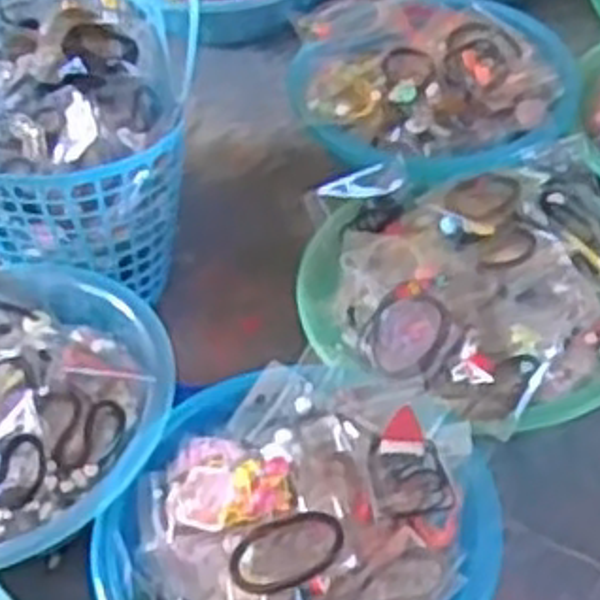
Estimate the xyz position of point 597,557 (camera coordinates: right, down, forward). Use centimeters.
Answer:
(18.2, 15.8, 71.0)

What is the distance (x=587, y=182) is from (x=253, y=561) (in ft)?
1.165

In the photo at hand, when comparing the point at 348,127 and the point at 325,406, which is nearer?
the point at 325,406

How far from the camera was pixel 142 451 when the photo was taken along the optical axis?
708mm

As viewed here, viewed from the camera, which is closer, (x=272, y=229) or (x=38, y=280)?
(x=38, y=280)

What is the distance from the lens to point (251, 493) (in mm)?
662

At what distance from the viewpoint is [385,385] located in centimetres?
71.6

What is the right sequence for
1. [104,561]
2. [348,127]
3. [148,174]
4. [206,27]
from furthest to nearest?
[206,27]
[348,127]
[148,174]
[104,561]

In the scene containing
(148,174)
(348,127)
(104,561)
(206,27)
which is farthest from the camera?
(206,27)

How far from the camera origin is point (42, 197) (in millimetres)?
782

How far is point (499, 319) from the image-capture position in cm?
74.6

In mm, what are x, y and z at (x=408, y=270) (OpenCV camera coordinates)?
(71, -19, 774)

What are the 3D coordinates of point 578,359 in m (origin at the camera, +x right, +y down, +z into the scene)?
(0.176, 0.038, 0.739)

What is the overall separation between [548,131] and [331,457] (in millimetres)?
328

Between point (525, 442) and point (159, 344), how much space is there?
24.1 cm

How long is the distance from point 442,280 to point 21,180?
0.917 feet

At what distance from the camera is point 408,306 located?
75.4 cm

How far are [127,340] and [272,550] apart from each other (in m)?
0.193

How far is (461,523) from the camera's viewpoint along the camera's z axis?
65.0 cm

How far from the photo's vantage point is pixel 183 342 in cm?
87.0

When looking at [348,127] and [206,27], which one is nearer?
[348,127]

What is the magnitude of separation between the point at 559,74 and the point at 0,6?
42.4 cm

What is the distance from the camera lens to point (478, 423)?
693 millimetres
